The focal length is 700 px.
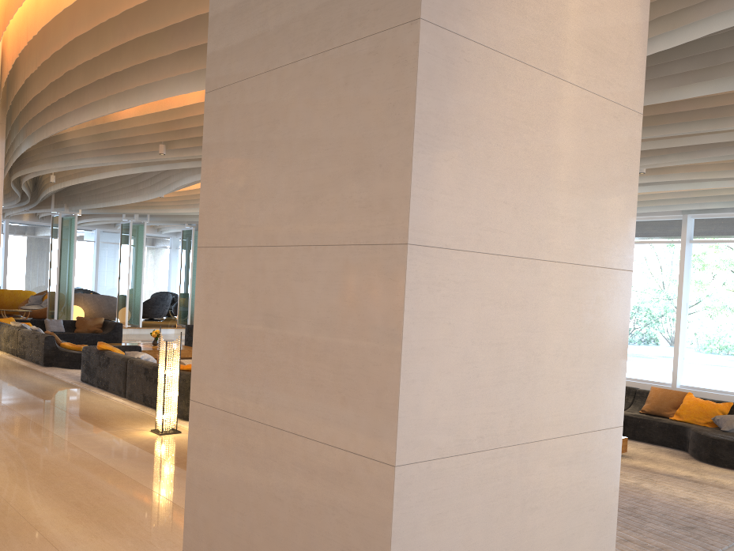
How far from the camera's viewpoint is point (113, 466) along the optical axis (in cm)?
645

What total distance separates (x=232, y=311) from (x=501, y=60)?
1.31 metres

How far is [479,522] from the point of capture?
2185 mm

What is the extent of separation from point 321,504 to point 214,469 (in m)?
0.69

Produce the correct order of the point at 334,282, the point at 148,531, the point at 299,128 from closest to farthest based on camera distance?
1. the point at 334,282
2. the point at 299,128
3. the point at 148,531

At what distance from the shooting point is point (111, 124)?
415 inches

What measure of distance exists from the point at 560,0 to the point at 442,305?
1.16 meters

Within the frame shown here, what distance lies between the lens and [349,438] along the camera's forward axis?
2103mm

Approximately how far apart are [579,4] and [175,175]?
11939 millimetres

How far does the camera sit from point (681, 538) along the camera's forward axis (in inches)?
198

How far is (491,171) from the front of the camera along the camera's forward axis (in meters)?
2.18

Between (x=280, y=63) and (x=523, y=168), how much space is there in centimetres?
92

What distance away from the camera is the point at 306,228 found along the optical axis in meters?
2.33

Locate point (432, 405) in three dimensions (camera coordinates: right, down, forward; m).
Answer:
(0.19, 0.38, 2.03)

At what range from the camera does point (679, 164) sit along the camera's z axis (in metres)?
8.55

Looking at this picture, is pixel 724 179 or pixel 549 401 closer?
pixel 549 401

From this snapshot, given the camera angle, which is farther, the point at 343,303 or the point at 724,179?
the point at 724,179

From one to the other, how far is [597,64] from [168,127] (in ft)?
26.9

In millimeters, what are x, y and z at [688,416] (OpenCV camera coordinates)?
(3976, 1736, 8399)

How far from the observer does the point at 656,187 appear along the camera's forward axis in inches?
419

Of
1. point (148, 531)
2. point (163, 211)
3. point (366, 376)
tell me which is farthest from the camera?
point (163, 211)

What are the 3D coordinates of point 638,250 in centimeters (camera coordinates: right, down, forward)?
(553, -50, 1401)

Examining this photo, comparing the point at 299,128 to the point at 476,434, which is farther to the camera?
the point at 299,128
